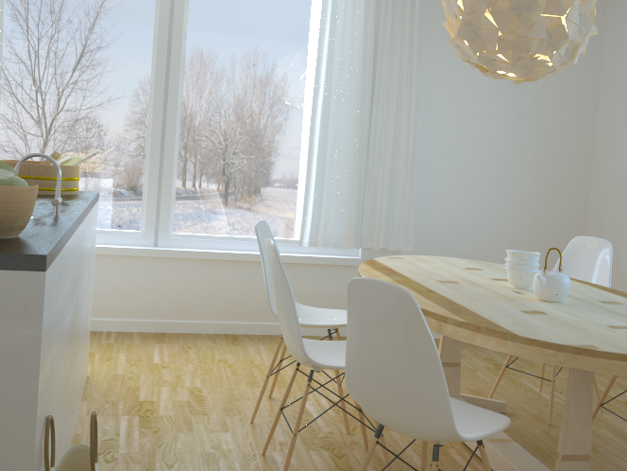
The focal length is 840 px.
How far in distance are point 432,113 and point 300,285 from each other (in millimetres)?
1486

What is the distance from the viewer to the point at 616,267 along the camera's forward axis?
222 inches

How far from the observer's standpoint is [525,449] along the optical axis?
3.71 metres

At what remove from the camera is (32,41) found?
5256mm

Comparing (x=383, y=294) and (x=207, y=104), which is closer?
(x=383, y=294)

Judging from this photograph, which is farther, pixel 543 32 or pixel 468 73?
pixel 468 73

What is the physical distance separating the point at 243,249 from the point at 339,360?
8.11 feet

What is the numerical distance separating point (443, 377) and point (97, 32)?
12.7 ft

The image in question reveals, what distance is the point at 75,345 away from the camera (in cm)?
328

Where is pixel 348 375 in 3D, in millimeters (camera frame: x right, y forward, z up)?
(109, 2557, -421)

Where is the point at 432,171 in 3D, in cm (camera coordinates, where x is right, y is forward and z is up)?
(83, 576, 44)

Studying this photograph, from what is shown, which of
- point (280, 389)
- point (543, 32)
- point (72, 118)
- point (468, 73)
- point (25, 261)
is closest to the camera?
point (25, 261)

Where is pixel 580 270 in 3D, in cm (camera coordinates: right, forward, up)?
(145, 448, -19)

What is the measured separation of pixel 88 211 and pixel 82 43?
7.13 ft

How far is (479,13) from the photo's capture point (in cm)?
313

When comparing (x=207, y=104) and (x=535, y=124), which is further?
(x=535, y=124)

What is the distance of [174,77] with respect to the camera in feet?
17.8

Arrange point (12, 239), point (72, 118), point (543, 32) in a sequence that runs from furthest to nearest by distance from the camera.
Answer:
1. point (72, 118)
2. point (543, 32)
3. point (12, 239)

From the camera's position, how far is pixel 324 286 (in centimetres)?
570

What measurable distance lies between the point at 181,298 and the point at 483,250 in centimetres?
212

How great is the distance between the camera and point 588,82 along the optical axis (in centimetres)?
592

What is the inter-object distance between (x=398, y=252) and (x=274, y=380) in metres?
1.86

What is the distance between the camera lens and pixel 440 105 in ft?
18.8
